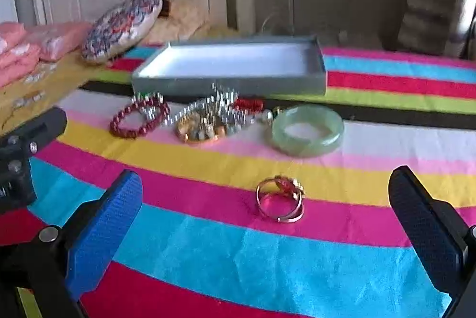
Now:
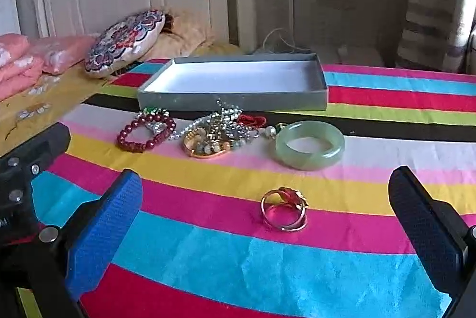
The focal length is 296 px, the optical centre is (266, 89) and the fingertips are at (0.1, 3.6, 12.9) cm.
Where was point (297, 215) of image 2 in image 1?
[294, 204]
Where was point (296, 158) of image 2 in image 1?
[294, 145]
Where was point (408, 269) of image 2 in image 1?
[409, 264]
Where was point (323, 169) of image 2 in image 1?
[321, 156]
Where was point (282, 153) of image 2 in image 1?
[279, 139]
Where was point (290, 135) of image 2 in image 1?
[288, 121]
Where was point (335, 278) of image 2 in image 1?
[334, 273]
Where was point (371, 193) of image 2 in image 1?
[372, 182]
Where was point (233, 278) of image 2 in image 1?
[226, 272]
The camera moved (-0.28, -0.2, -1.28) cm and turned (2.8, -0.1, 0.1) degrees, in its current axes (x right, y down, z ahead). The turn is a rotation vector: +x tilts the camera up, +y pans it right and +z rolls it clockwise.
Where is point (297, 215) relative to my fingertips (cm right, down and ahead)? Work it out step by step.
In image 1: (294, 204)
Lens distortion: small
With the camera's turn undone = (294, 204) rotated by (-2.8, 0.1, -0.1) degrees = (295, 221)
Shift in y = 221 − 215 = 6 px, too small to triangulate
Depth ≈ 24.1 cm
Right of the camera ≈ 2.7 cm
Down from the camera ≈ 11.0 cm
From the fingertips = (right, down, depth) − fingertips = (2.7, 11.0, 24.1) − (0.1, 3.6, 12.9) = (2.6, 7.4, 11.2) cm
Between the fingers? no
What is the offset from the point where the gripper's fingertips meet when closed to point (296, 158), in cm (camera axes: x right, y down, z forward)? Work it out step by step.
In image 1: (294, 145)
Lens distortion: small
With the camera's turn undone = (294, 145) rotated by (-2.8, 0.1, -0.1) degrees = (295, 160)
Shift in y = 160 − 158 = 2 px, too small to triangulate
Depth ≈ 29.7 cm
Right of the camera ≈ 3.1 cm
Down from the camera ≈ 7.1 cm
From the fingertips = (right, down, depth) − fingertips = (3.1, 7.1, 29.7) − (0.1, 3.6, 12.9) = (3.0, 3.5, 16.8) cm
Between the fingers? no
